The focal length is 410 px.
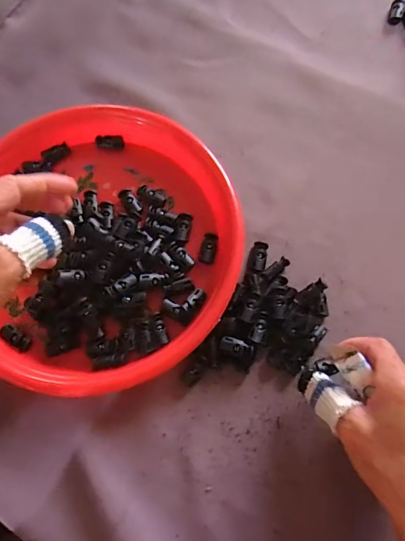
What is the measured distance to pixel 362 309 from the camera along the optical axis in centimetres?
35.3

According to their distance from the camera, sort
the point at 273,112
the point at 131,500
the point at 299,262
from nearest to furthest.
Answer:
the point at 131,500 → the point at 299,262 → the point at 273,112

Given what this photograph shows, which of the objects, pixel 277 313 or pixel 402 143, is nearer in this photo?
pixel 277 313

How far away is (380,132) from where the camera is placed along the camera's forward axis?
0.400 meters

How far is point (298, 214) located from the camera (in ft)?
1.253

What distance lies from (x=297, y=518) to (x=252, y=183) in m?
0.285

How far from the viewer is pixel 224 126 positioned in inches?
16.39

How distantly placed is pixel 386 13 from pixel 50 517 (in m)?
0.575

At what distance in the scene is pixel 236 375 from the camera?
13.44 inches

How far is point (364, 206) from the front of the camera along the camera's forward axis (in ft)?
1.245

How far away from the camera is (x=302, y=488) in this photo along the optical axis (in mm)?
316

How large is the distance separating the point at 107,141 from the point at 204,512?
33.7 cm

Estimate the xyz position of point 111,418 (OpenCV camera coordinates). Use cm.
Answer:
(-7.4, 11.9, 33.0)

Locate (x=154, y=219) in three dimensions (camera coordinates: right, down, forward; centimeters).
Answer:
(-4.3, -4.6, 36.9)

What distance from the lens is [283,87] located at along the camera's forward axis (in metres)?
0.424

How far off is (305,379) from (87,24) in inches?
16.51

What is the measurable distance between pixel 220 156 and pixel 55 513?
0.335m

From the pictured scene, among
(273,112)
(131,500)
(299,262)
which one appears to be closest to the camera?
(131,500)

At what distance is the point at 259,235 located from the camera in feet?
1.234

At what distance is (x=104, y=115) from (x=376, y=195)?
0.269 meters

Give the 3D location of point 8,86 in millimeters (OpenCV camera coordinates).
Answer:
(-204, -194, 432)

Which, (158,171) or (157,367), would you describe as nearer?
(157,367)
